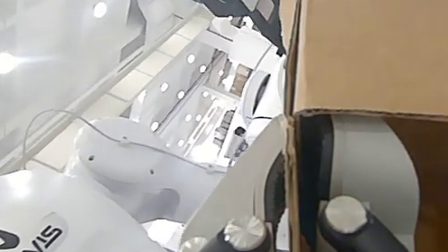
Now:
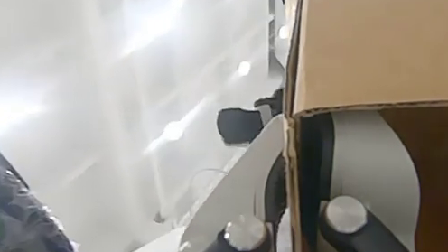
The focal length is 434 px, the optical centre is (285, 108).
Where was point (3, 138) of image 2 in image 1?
out of view
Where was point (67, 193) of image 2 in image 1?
out of view
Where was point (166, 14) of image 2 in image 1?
out of view
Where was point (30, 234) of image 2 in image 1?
out of view
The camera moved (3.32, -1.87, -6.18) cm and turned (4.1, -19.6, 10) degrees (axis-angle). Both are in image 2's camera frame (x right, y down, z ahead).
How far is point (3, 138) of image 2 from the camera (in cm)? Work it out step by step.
Match in image 1: out of view, so can't triangulate
Estimated depth ≈ 329.4 cm
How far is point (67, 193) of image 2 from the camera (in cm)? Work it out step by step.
Match in image 1: out of view, so can't triangulate
Estimated depth ≈ 378.5 cm
